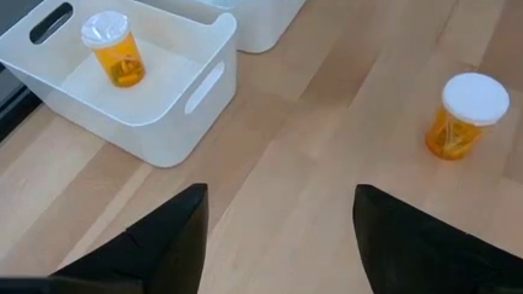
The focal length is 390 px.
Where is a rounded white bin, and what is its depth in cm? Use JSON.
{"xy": [172, 111], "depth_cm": 30.1}
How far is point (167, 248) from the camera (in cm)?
7.1
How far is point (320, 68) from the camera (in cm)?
41.4
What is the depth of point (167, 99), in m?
0.402
